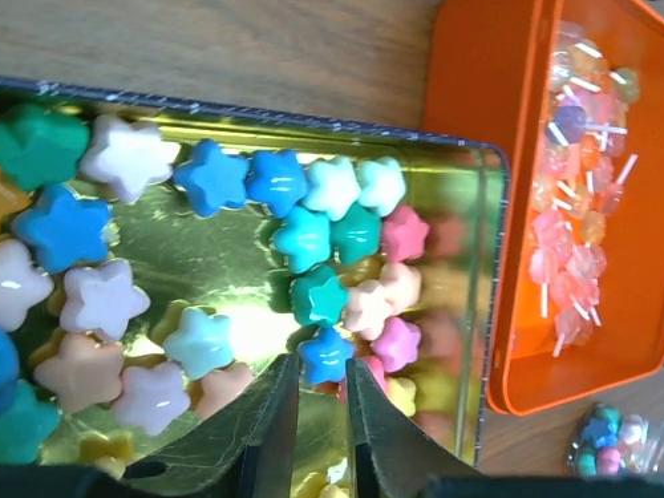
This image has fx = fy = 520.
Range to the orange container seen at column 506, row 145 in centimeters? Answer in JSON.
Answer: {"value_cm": 19.9}
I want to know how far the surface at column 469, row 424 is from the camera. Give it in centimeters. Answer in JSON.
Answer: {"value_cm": 20.8}
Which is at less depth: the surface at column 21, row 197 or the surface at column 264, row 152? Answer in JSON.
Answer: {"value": "surface at column 21, row 197"}
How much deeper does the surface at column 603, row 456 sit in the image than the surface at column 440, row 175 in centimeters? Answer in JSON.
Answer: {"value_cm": 14.5}
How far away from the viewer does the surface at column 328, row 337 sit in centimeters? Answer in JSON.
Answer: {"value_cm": 19.8}
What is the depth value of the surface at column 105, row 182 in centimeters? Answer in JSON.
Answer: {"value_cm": 14.5}
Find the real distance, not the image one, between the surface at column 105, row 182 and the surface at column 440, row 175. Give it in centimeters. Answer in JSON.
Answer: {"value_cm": 12.5}
